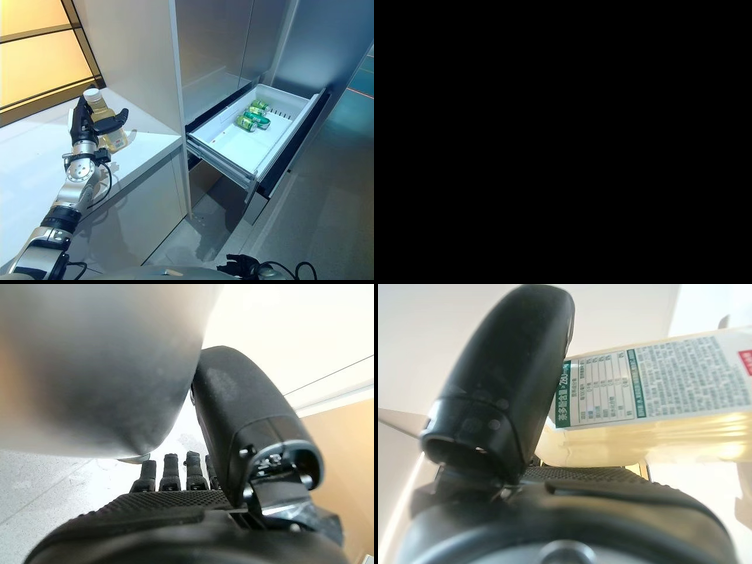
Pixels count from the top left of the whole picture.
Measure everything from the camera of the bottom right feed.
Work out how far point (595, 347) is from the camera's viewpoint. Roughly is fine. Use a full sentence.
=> Looking through the camera, point (595, 347) is about 26 cm away.
